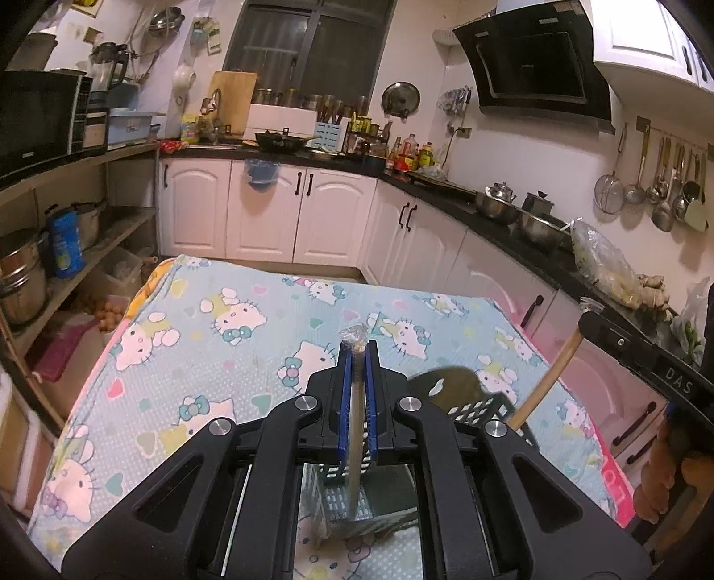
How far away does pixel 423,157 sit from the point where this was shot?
about 171 cm
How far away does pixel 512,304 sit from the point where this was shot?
about 64 cm
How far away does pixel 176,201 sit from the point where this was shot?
about 120 cm
